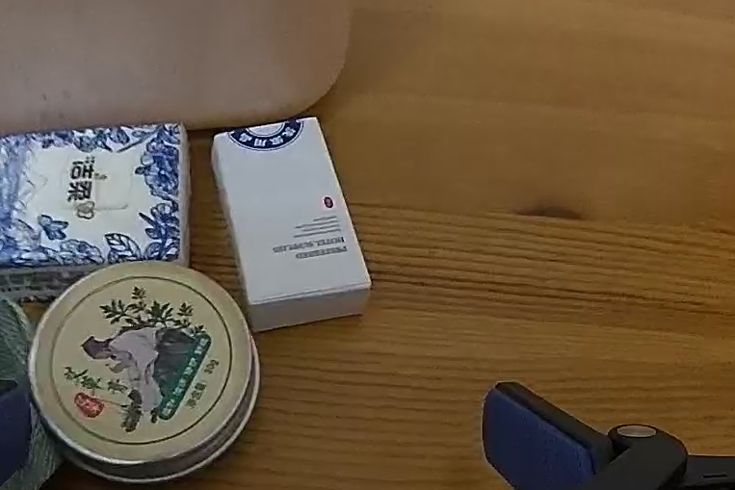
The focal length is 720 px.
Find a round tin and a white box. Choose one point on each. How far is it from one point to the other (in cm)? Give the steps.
Round tin: pixel (146, 377), depth ≈ 15.6 cm
White box: pixel (280, 194), depth ≈ 19.4 cm
Difference across the image ≈ 5.2 cm
Depth difference = 19.4 - 15.6 = 3.8 cm
Distance = √(difference across the image² + depth difference²) = √(5.2² + 3.8²) = 6.4 cm
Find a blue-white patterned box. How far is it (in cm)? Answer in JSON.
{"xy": [50, 208], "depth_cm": 18.3}
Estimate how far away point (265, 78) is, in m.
0.198
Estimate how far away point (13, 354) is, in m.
0.162
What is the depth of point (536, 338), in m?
0.183
